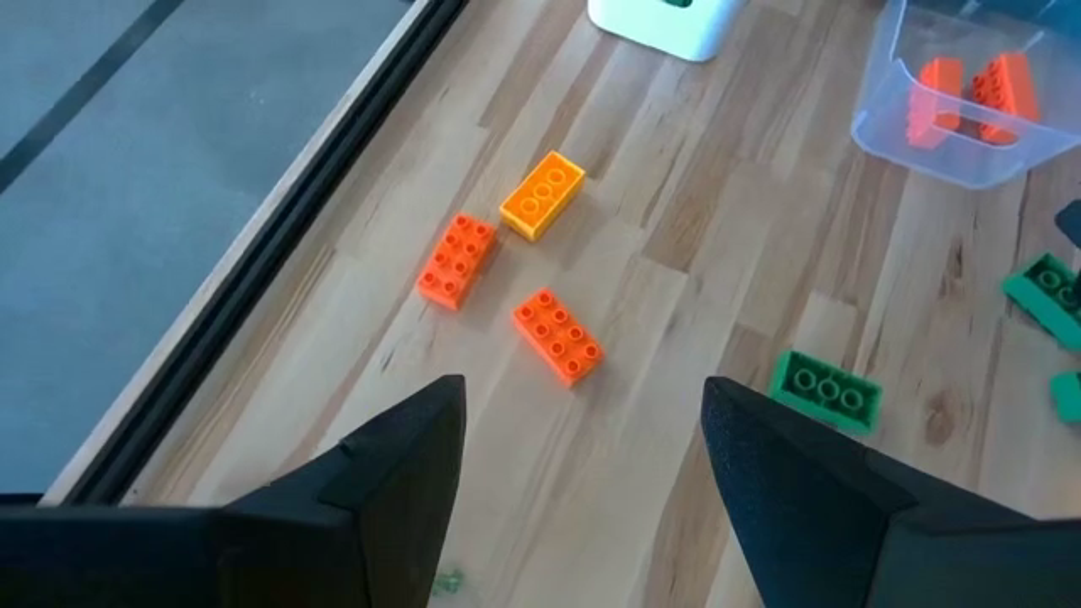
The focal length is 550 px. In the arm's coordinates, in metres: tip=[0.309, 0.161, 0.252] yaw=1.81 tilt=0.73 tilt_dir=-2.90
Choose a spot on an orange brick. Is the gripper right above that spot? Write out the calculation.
Orange brick: at (448, 276)
Going straight down, the gripper lands at: (562, 489)
Error right in the image ~ -0.079 m
Error up in the image ~ 0.142 m
Image right, in the arm's axes = (cos(yaw), sin(yaw)) = (cos(1.81), sin(1.81)) = (-0.237, 0.972)
Image up, in the arm's axes = (-sin(yaw), cos(yaw)) = (-0.972, -0.237)
Move = error right * image right + error up * image up = -0.079 * (-0.237, 0.972) + 0.142 * (-0.972, -0.237) = (-0.119, -0.110) m
New position = tip + move = (0.309, 0.161) + (-0.119, -0.110) = (0.190, 0.051) m
Distance to move = sqrt((-0.119)**2 + (-0.110)**2) = 0.162 m
Lined up (within 0.02 m)? 0.162 >= 0.02, so no
